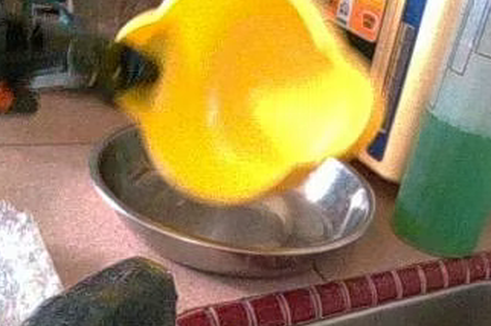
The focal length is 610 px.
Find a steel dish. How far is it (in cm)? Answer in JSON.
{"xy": [234, 221], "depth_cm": 37.0}
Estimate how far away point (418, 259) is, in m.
0.38
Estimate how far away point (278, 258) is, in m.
0.30
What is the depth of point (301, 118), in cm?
30.0
